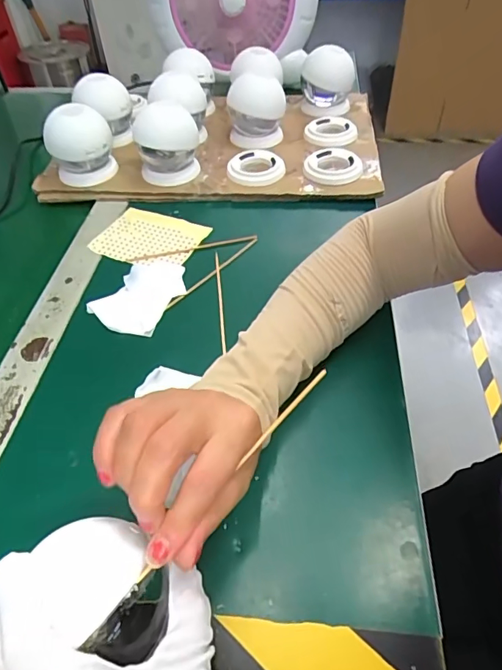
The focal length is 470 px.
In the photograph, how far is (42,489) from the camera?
323 millimetres

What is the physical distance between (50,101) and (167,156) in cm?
65.2

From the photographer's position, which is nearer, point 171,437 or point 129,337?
point 171,437

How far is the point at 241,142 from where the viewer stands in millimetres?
654

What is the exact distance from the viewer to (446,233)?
31.6 centimetres

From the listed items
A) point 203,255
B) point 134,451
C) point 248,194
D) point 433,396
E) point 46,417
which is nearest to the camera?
point 134,451

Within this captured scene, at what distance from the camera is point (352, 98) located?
0.729 metres

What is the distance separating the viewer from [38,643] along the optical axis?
189mm

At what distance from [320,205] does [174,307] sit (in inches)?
9.33

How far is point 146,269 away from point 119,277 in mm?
29

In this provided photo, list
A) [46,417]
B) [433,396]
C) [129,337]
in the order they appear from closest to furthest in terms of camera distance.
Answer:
[46,417], [129,337], [433,396]

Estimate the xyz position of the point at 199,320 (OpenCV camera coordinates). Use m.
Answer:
(-0.050, -0.014, 0.452)

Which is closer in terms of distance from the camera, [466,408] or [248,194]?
[248,194]

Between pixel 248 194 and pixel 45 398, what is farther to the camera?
pixel 248 194

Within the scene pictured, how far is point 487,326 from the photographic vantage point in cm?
147.6

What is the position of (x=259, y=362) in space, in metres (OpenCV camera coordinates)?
(0.006, 0.019, 0.322)

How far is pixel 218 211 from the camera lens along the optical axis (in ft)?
1.874

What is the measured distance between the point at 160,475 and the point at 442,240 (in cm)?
23.9

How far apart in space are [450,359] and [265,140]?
109.3cm

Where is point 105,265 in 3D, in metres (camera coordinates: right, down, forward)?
(-0.155, -0.074, 0.499)

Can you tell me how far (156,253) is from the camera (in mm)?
507

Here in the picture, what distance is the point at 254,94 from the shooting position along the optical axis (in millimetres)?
665

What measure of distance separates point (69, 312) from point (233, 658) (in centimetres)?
32.1
